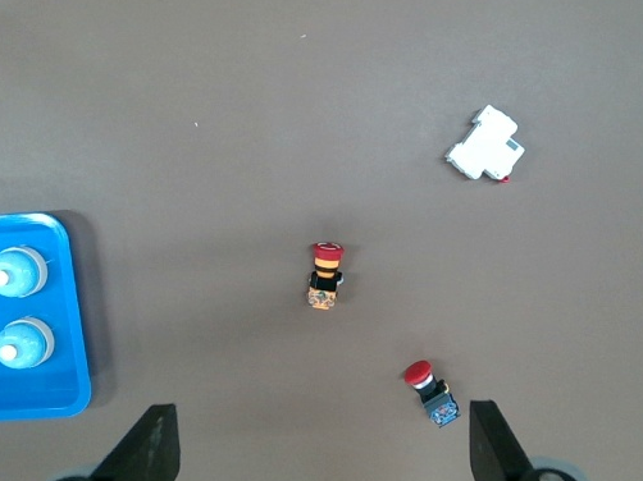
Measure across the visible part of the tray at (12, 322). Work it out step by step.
Physical size ≈ 26.2 cm
Edge pixels: (6, 216), (18, 419)
Apparent size = √((18 − 6)² + (419 − 216)²) = 203 px
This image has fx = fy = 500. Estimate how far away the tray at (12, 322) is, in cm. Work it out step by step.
Depth = focal length × physical size ÷ apparent size = 500 × 26.2 ÷ 203 = 64.5 cm
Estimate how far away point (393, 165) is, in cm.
60.1
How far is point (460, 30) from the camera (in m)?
0.577
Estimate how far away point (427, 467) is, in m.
0.652
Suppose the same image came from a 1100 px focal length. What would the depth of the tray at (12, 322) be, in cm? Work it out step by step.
Depth = focal length × physical size ÷ apparent size = 1100 × 26.2 ÷ 203 = 142.0 cm
